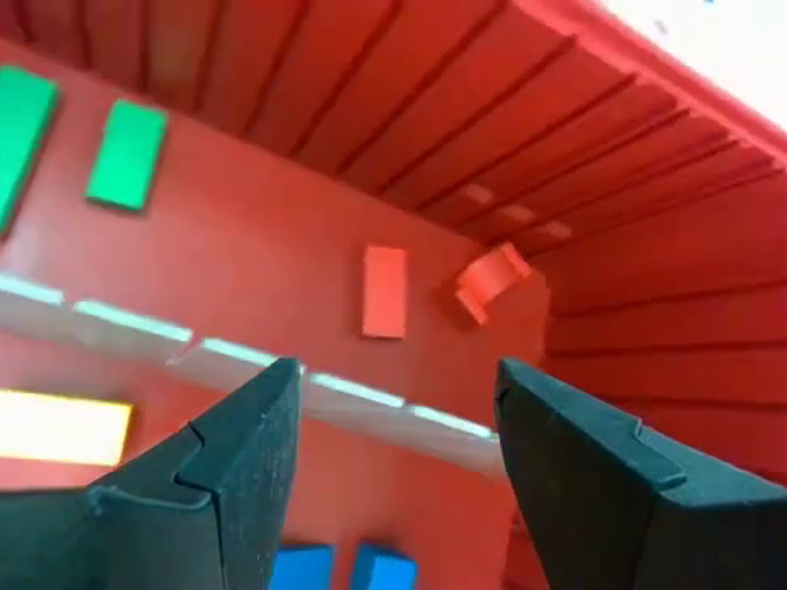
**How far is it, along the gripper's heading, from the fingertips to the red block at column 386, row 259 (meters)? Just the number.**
0.247

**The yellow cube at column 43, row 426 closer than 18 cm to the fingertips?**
Nope.

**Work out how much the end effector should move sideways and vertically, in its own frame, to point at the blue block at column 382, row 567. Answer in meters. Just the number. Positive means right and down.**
(0.004, 0.207)

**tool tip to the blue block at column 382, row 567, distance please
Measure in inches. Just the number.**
9.8

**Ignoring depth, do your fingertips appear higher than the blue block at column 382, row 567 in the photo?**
Yep.

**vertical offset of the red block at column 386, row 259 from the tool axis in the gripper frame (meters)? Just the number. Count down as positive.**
0.050

